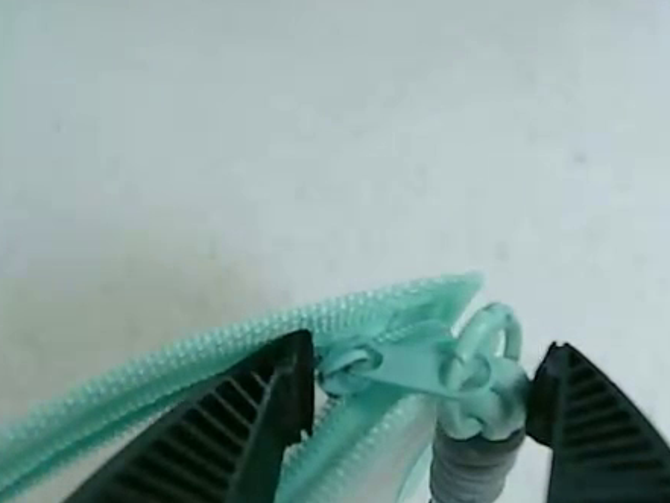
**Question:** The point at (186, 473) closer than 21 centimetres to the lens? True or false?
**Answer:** true

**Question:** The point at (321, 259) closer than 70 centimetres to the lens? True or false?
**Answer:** true

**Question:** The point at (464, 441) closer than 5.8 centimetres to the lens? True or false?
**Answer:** false

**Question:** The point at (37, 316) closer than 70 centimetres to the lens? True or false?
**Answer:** true

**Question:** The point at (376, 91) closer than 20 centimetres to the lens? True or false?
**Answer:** false

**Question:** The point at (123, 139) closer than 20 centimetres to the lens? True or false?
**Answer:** false

